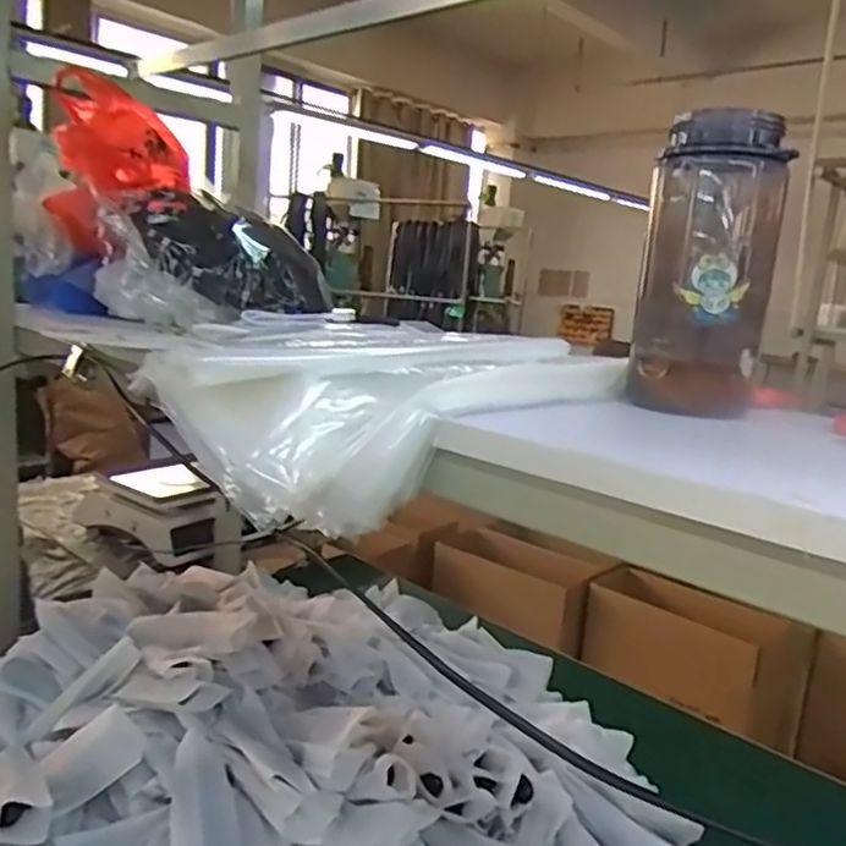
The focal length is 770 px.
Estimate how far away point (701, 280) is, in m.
0.499
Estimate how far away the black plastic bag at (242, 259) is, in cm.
85.1
